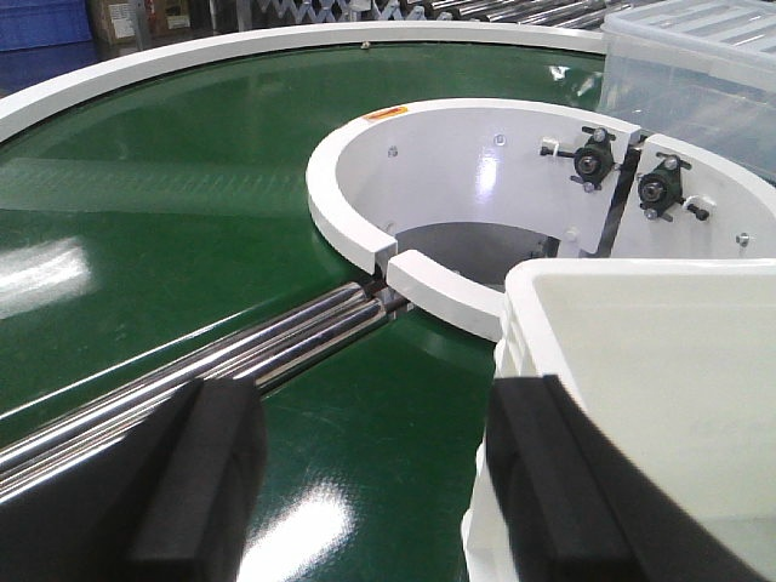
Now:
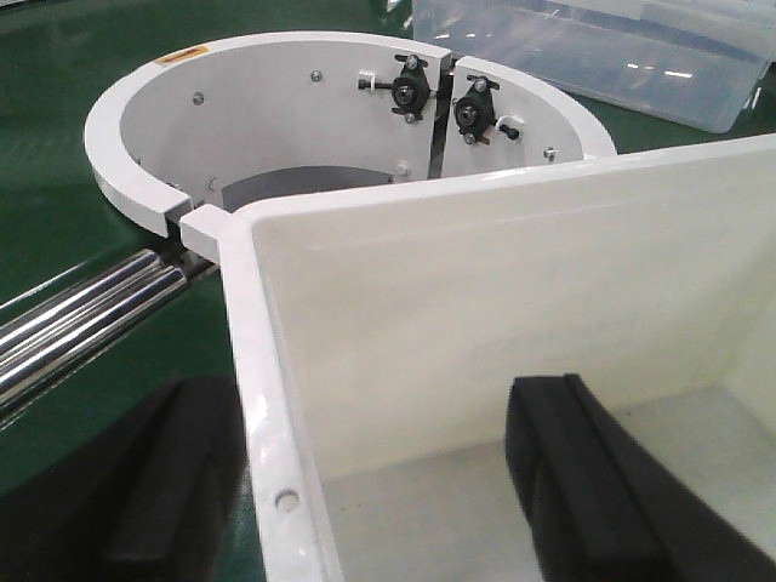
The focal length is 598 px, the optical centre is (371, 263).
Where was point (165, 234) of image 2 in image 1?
[371, 271]
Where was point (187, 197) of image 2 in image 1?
[394, 240]
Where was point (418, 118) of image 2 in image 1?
[597, 188]
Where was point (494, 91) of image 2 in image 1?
[684, 170]
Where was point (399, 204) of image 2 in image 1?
[660, 278]
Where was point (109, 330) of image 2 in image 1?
[324, 348]
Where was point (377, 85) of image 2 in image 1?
[560, 153]
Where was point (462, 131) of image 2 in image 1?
[644, 206]
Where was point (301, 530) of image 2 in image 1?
hidden
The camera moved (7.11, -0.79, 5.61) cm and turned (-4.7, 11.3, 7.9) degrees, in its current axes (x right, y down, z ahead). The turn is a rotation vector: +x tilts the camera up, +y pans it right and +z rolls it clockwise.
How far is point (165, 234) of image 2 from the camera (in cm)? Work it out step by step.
Same point in image 1: (371, 271)
Lens distortion: small
Without the rotation = (371, 271) rotated by (4.7, -11.3, -7.9) degrees = (249, 230)
Parallax in x = 249 - 165 = 84 px
Pixels from centre = 249 - 371 = -122 px
Depth = (focal length × move right - pixels from centre × move ahead) / parallax = (598 × 7.11 - (-122) × 5.61) / 84 = (4251.78 - (-684.42)) / 84 = 4936.2 / 84 = 58.8 cm
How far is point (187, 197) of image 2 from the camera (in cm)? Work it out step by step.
Same point in image 1: (394, 240)
Lens distortion: small
Without the rotation = (394, 240) rotated by (4.7, -11.3, -7.9) degrees = (268, 195)
Parallax in x = 268 - 187 = 81 px
Pixels from centre = 268 - 371 = -103 px
Depth = (focal length × move right - pixels from centre × move ahead) / parallax = (598 × 7.11 - (-103) × 5.61) / 81 = (4251.78 - (-577.83)) / 81 = 4829.61 / 81 = 59.6 cm
